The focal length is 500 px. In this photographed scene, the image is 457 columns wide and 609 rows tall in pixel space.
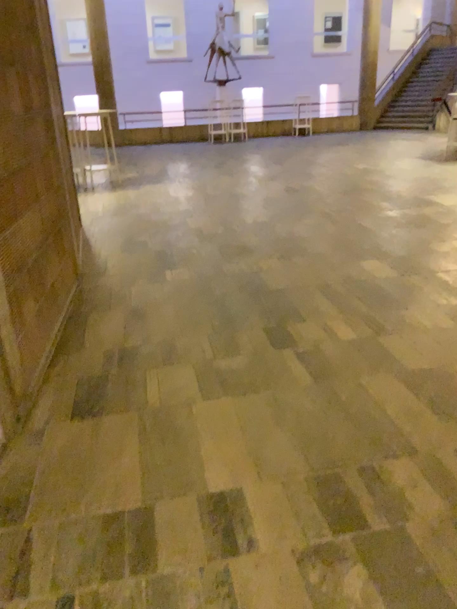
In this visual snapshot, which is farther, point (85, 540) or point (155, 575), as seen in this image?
point (85, 540)

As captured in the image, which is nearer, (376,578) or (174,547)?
(376,578)

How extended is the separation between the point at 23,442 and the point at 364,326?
2058mm

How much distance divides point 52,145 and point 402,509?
3326 millimetres

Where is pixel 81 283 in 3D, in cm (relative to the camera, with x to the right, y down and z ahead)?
(-120, -12, 411)

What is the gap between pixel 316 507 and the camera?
5.94ft

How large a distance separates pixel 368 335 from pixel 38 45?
2.97 meters

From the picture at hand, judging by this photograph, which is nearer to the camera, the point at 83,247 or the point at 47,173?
the point at 47,173

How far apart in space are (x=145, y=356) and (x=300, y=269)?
69.3 inches

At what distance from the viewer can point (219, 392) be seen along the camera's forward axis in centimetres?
256

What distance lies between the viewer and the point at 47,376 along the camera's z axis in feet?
9.09

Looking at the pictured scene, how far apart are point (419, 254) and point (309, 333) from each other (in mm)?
1884

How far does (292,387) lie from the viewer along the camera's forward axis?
101 inches

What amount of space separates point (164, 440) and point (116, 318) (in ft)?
4.65

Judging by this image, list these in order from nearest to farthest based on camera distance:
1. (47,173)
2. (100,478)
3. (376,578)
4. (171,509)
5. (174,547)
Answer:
(376,578) → (174,547) → (171,509) → (100,478) → (47,173)

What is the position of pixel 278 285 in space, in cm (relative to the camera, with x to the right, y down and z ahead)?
(39, -10, 387)

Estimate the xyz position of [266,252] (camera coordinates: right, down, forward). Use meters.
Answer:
(0.36, -0.42, 4.64)

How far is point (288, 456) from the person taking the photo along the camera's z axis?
2068mm

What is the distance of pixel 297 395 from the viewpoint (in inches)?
98.5

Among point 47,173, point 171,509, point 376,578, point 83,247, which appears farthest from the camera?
point 83,247

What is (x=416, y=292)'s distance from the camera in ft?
12.0

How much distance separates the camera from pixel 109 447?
219 centimetres

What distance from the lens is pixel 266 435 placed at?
2.21 meters
